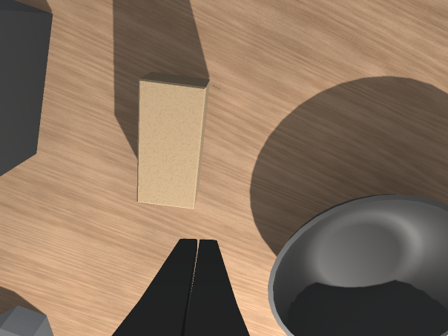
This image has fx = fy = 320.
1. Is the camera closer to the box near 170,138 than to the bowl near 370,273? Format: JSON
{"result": true}
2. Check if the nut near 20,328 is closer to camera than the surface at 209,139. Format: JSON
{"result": false}
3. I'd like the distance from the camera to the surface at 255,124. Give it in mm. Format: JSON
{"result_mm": 177}
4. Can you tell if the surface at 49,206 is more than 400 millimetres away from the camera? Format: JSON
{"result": false}
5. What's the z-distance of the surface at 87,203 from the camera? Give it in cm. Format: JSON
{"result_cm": 20.1}
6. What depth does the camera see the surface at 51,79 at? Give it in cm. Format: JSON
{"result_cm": 17.1}
